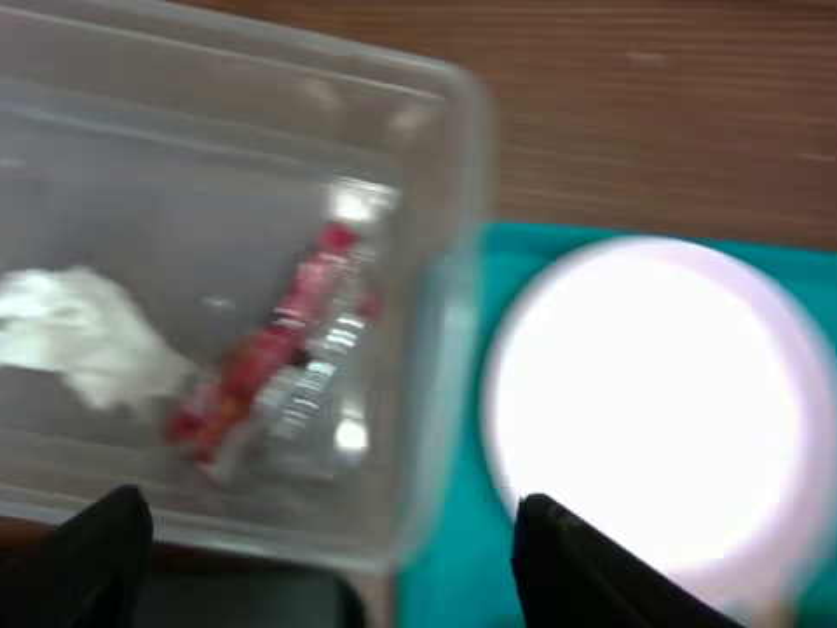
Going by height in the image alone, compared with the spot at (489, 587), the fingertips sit higher.
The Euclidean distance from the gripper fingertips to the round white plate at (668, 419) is 28cm.
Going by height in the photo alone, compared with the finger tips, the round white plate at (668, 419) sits higher.
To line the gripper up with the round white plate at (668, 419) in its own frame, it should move 18cm to the right and 11cm down.
